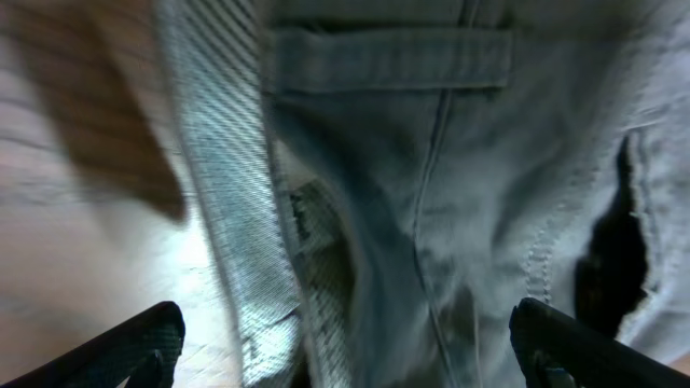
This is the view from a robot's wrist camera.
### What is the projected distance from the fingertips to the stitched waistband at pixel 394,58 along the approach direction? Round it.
4 cm ahead.

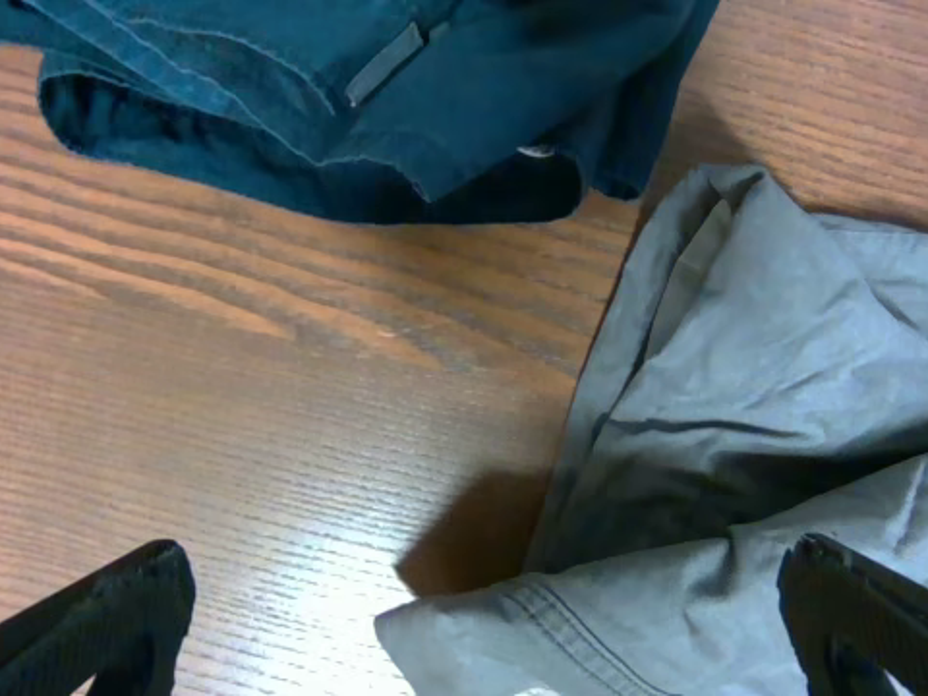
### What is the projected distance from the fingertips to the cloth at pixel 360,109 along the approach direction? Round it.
13 cm ahead.

